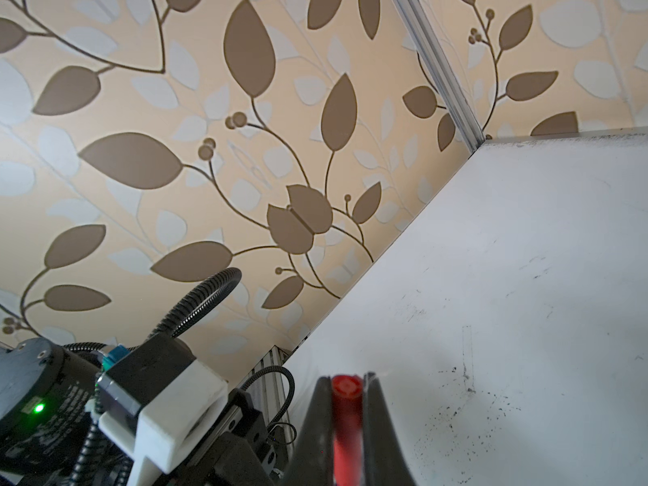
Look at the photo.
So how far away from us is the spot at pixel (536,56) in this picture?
It's about 448 mm away.
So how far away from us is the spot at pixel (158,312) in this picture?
It's about 617 mm away.
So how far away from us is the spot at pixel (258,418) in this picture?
It's about 215 mm away.
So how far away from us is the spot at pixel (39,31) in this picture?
It's about 452 mm away.
